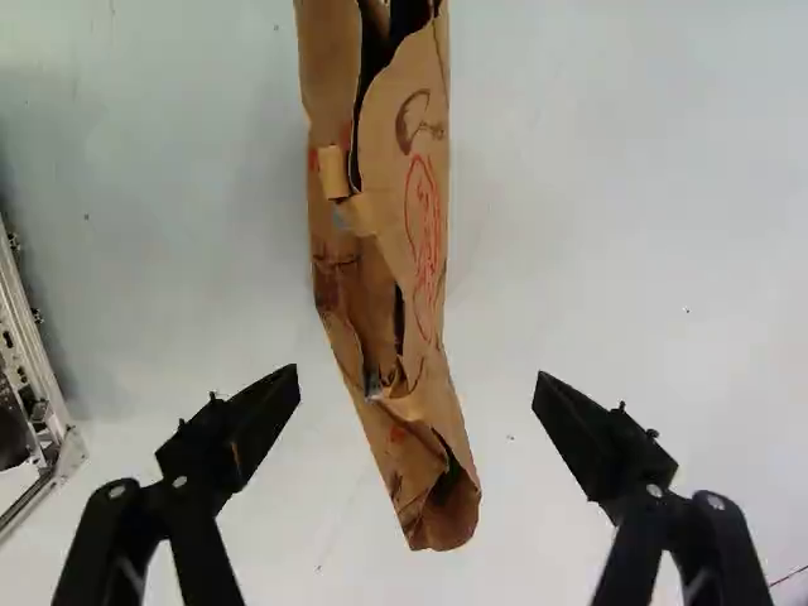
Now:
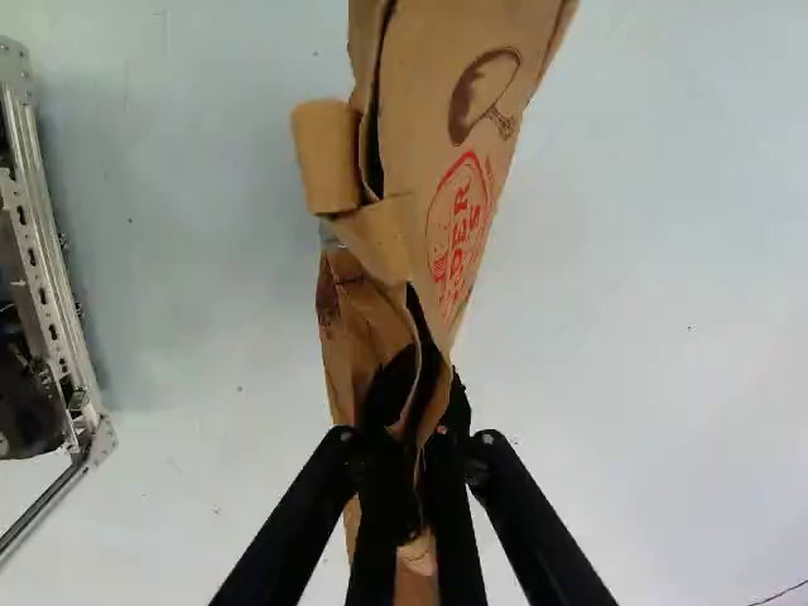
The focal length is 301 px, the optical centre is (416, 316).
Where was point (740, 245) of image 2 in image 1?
[734, 226]
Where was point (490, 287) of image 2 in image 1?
[476, 277]
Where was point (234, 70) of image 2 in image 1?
[189, 50]
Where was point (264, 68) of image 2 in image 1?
[222, 47]
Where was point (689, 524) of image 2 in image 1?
hidden
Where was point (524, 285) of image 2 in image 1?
[512, 274]
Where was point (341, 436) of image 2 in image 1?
moved
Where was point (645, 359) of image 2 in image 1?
[640, 347]
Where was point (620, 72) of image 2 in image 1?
[605, 45]
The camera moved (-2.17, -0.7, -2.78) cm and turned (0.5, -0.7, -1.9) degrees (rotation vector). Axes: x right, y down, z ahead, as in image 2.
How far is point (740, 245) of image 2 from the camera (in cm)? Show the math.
In image 1: (734, 226)
Lens distortion: too large to triangulate
Estimated depth ≈ 63.4 cm
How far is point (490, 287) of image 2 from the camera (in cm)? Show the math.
In image 1: (476, 277)
Lens distortion: small
With the camera's turn undone = (476, 277) rotated by (-0.5, 0.7, 1.9) degrees = (481, 282)
Shift in x = 481 - 490 = -9 px, too small to triangulate
Estimated depth ≈ 56.3 cm
